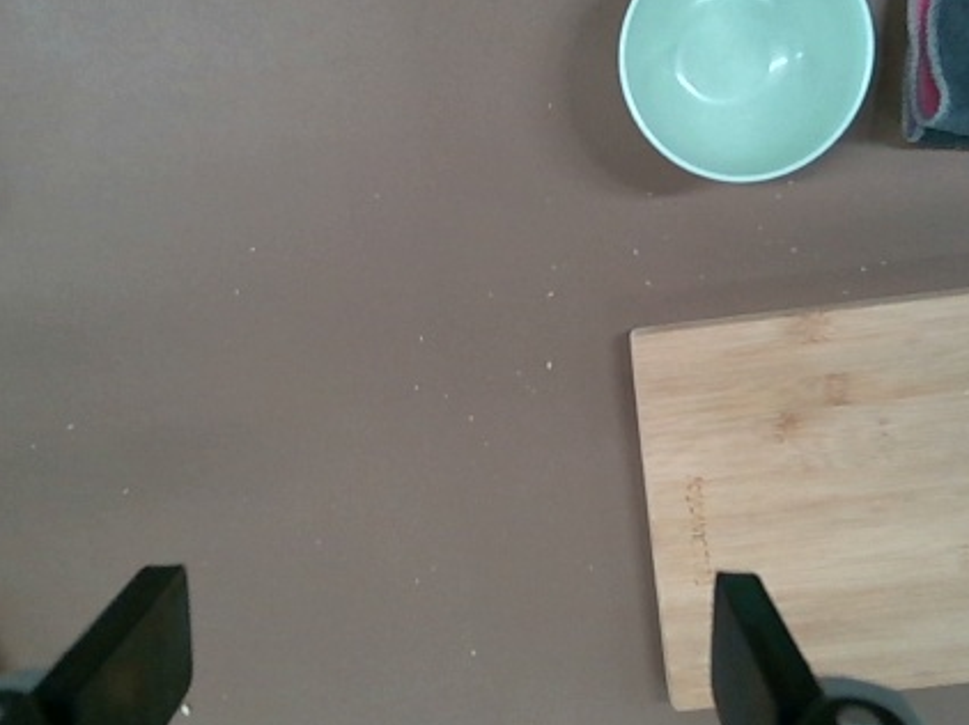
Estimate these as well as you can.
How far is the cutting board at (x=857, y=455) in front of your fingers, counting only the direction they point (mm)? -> 322
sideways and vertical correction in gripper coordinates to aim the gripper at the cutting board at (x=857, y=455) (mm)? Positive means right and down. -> [204, 82]
